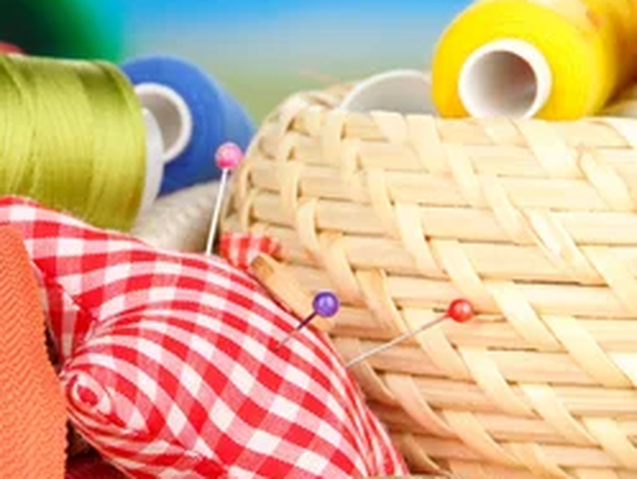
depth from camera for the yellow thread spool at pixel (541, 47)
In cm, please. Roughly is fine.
46 cm
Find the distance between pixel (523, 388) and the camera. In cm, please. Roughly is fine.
42 cm
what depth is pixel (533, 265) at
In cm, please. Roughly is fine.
42 cm
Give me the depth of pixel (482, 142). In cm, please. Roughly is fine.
43 cm
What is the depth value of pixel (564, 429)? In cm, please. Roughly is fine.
42 cm
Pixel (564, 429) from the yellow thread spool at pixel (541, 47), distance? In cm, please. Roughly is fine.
7 cm
